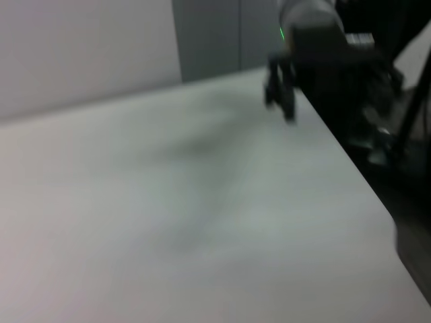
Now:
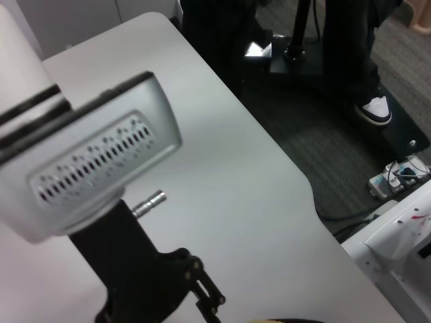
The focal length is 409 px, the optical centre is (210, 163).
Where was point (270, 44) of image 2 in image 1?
[373, 136]
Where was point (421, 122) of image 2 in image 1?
out of view
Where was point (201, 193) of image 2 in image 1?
[287, 209]
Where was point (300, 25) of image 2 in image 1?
[407, 122]
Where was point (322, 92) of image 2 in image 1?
[421, 193]
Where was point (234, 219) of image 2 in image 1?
[314, 237]
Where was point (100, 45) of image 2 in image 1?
[227, 81]
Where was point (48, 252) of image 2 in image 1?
[144, 223]
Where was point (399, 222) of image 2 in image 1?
out of view
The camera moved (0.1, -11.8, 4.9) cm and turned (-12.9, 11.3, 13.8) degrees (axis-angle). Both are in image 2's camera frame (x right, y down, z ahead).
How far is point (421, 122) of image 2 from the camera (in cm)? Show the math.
Same point in image 1: out of view, so can't triangulate
Depth ≈ 149.4 cm
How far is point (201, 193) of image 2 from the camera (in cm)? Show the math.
Same point in image 1: (287, 209)
Lens distortion: small
Corrected for the turn = (287, 209) rotated by (12.9, -11.3, -13.8) degrees = (204, 107)
Shift in y = 107 − 193 = -86 px
Pixels from centre = 107 − 163 = -56 px
Depth = (focal length × move down − pixels from centre × move ahead) / shift = (409 × (-11.8) − (-56) × 4.9) / (-86) = (-4826.2 − (-274.4)) / (-86) = -4551.8 / (-86) = 52.9 cm
